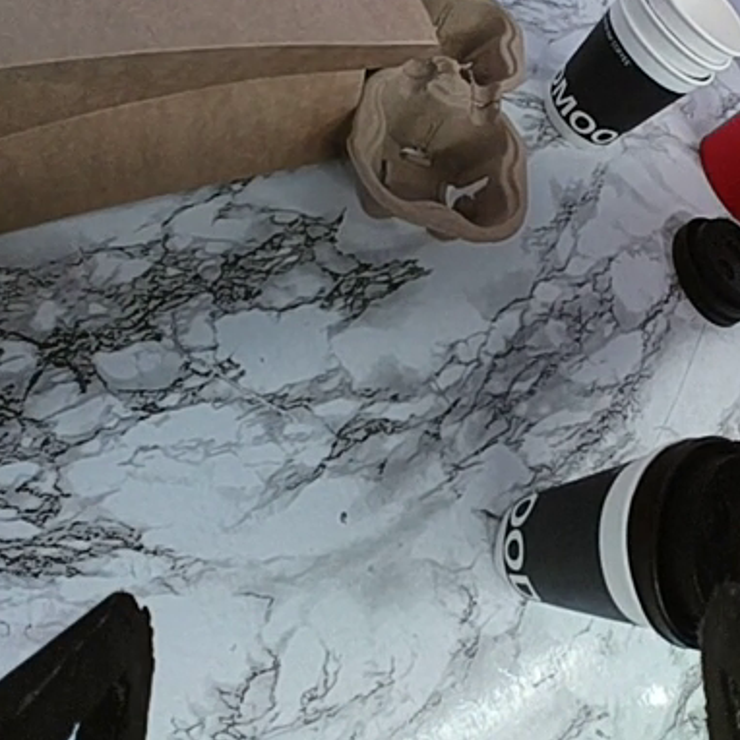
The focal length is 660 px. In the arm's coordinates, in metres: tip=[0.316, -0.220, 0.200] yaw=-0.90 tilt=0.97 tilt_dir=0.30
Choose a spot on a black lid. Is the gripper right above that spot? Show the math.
Black lid: pixel (719, 262)
Where the gripper would land: (214, 595)
Error right in the picture: about 0.341 m
Error up in the picture: about 0.226 m
Picture right, in the arm's axes = (cos(yaw), sin(yaw)) = (cos(-0.90), sin(-0.90)) = (0.622, -0.783)
Picture up, in the arm's axes = (-sin(yaw), cos(yaw)) = (0.783, 0.622)
Move = error right * picture right + error up * picture up = 0.341 * (0.622, -0.783) + 0.226 * (0.783, 0.622) = (0.389, -0.126) m
Goal = tip + move = (0.316, -0.220) + (0.389, -0.126) = (0.705, -0.346) m
Distance to move = sqrt(0.389^2 + (-0.126)^2) = 0.409 m
Lined up (within 0.02 m)? 0.409 >= 0.02, so no
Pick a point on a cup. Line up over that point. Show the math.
Cup: pixel (632, 543)
Where the gripper would land: (214, 595)
Error right in the picture: about 0.128 m
Error up in the picture: about 0.020 m
Picture right, in the arm's axes = (cos(yaw), sin(yaw)) = (cos(-0.90), sin(-0.90)) = (0.622, -0.783)
Picture up, in the arm's axes = (-sin(yaw), cos(yaw)) = (0.783, 0.622)
Move = error right * picture right + error up * picture up = 0.128 * (0.622, -0.783) + 0.020 * (0.783, 0.622) = (0.095, -0.088) m
Goal = tip + move = (0.316, -0.220) + (0.095, -0.088) = (0.411, -0.308) m
Distance to move = sqrt(0.095^2 + (-0.088)^2) = 0.129 m
Lined up to begin with (within 0.02 m)? 0.129 >= 0.02, so no
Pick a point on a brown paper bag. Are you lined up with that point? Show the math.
Brown paper bag: pixel (55, 18)
Where the gripper would land: (214, 595)
Error right in the picture: about -0.100 m
Error up in the picture: about 0.174 m
Picture right, in the arm's axes = (cos(yaw), sin(yaw)) = (cos(-0.90), sin(-0.90)) = (0.622, -0.783)
Picture up, in the arm's axes = (-sin(yaw), cos(yaw)) = (0.783, 0.622)
Move = error right * picture right + error up * picture up = -0.100 * (0.622, -0.783) + 0.174 * (0.783, 0.622) = (0.074, 0.187) m
Goal = tip + move = (0.316, -0.220) + (0.074, 0.187) = (0.390, -0.033) m
Distance to move = sqrt(0.074^2 + 0.187^2) = 0.201 m
Lined up (within 0.02 m)? 0.201 >= 0.02, so no
